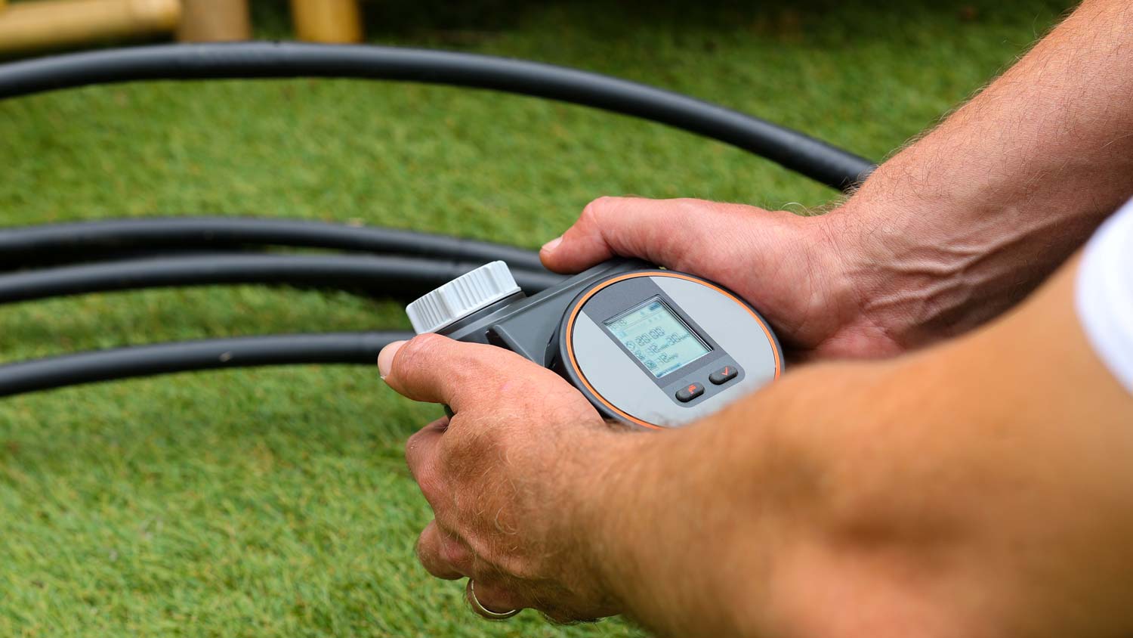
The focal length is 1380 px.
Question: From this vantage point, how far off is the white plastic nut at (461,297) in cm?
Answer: 48.8 centimetres

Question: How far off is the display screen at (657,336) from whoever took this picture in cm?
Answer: 48.7 centimetres

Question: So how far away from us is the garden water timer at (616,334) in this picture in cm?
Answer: 48.4 centimetres

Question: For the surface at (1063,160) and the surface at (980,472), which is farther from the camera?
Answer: the surface at (1063,160)

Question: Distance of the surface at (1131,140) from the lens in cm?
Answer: 50.5 centimetres

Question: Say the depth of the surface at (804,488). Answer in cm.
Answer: 32.9 centimetres

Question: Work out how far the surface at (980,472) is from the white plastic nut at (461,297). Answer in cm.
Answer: 22.6 centimetres

